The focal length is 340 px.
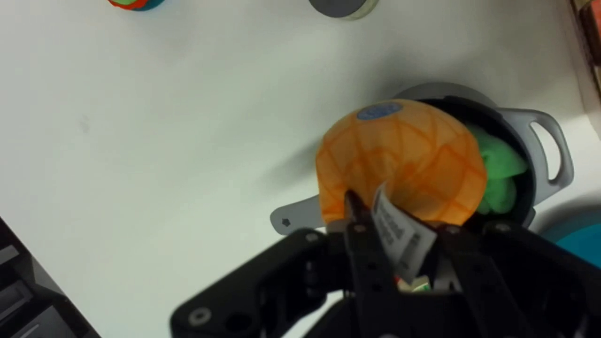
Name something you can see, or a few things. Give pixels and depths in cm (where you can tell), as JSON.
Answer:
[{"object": "orange plush", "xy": [403, 149], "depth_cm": 15.8}, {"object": "pot", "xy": [537, 183]}, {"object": "green plush", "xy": [497, 159], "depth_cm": 20.3}]

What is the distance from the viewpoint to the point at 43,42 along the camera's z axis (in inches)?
14.45

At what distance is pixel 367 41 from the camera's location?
27.7cm

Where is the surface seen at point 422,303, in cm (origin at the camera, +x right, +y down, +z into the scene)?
(3.2, 3.6, 9.2)

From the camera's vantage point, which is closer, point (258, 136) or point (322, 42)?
point (322, 42)

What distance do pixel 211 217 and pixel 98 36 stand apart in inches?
8.59

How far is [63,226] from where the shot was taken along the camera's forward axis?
46.9 cm

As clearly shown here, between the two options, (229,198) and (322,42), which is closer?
(322,42)

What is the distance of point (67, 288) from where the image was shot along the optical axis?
1.693 ft

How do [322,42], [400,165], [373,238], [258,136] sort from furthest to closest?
1. [258,136]
2. [322,42]
3. [400,165]
4. [373,238]

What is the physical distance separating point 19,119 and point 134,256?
0.712 ft

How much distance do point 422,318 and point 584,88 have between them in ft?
0.797

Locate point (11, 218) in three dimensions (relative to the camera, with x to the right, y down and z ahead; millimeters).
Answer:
(-415, 69, 493)

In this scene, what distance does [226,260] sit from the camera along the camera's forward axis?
16.08 inches

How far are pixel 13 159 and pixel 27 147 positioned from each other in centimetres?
3.7

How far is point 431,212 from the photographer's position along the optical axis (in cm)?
15.8

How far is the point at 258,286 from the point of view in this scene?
0.096 m

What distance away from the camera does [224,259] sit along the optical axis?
40.8 centimetres
